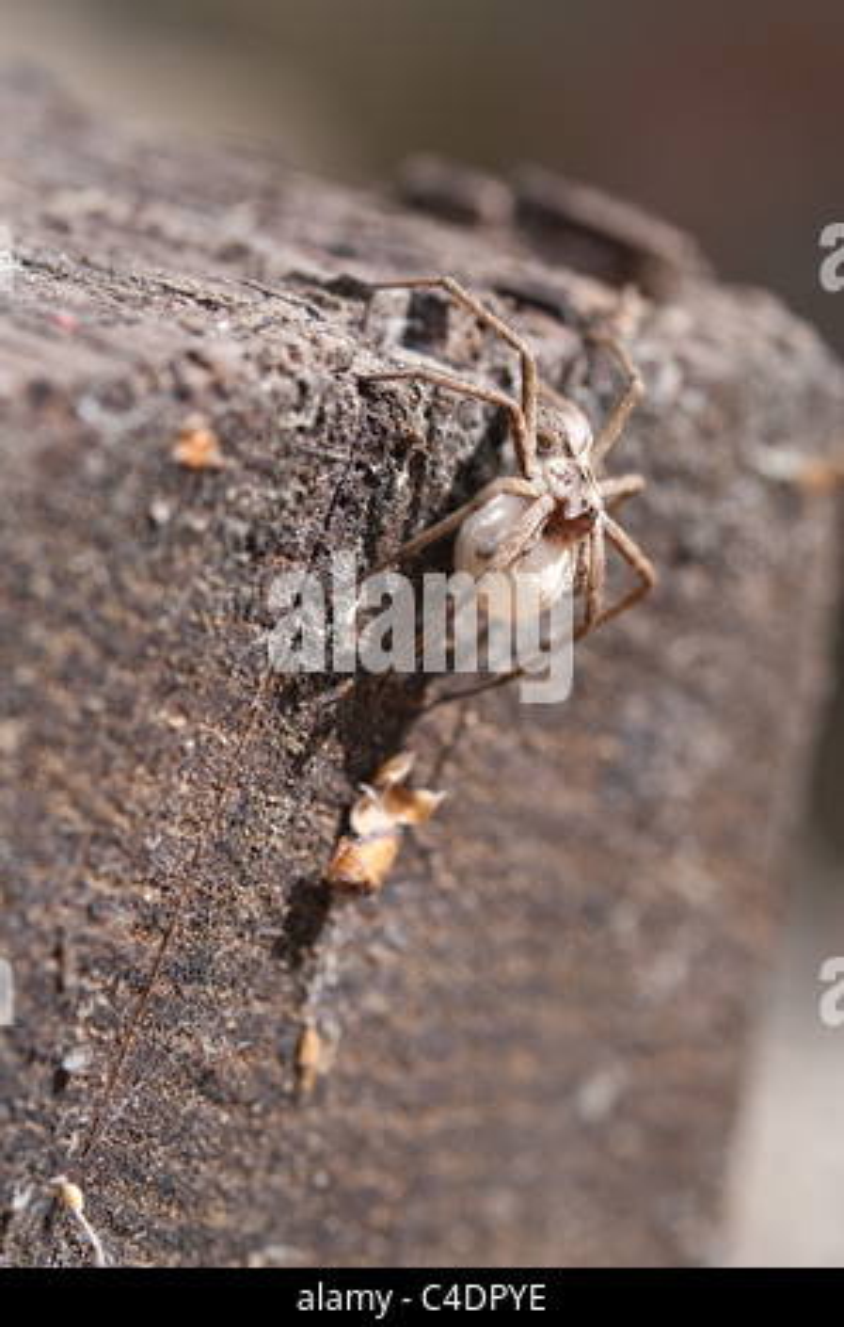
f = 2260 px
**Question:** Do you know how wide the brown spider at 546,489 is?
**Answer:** 2.1 cm

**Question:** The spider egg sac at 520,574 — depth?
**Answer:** 12.3 cm

